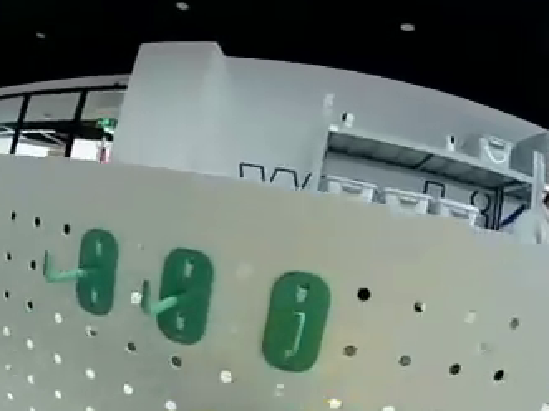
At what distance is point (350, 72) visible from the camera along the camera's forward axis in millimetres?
2736

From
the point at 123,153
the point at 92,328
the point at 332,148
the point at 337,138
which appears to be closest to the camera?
the point at 92,328

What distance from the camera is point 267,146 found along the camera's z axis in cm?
270.9

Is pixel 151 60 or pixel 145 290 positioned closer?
pixel 145 290

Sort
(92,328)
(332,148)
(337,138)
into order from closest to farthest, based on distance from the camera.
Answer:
(92,328)
(337,138)
(332,148)

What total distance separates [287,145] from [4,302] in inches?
102.23

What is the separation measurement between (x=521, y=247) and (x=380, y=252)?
7.1 centimetres

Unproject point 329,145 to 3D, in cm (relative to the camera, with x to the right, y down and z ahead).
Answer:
(37.7, -42.0, 237.8)

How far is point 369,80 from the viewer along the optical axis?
8.871 feet

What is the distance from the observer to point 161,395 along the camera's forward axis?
14.9cm

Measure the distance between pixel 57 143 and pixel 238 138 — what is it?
2.414 metres

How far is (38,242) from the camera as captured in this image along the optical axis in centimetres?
16.9

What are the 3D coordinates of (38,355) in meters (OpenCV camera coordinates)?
(-0.143, 0.087, 0.163)

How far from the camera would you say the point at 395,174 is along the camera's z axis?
8.409 ft

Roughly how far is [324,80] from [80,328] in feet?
9.367

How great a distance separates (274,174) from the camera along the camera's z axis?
2.670 meters

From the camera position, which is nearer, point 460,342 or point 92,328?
point 460,342

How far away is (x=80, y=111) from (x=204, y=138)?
197.2 centimetres

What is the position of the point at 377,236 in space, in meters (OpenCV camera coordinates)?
(0.043, 0.012, 0.143)

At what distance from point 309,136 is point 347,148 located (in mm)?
409

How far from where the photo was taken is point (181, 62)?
2732 mm

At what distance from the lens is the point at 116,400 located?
5.99 inches

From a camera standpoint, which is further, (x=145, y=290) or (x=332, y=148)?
(x=332, y=148)
